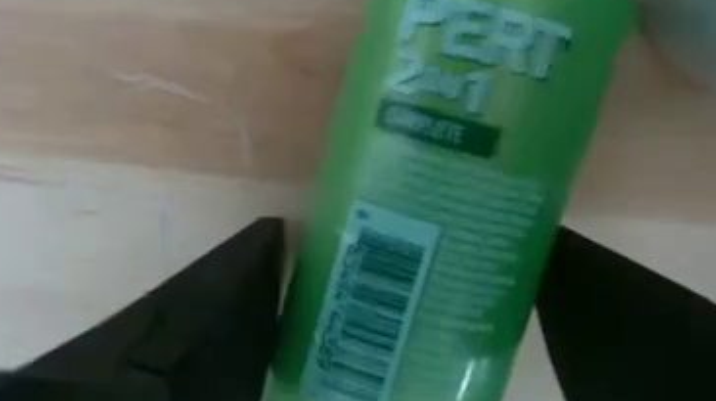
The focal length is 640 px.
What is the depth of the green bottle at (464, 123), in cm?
8.7
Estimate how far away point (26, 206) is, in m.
0.107
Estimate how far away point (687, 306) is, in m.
0.072
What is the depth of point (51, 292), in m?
0.110
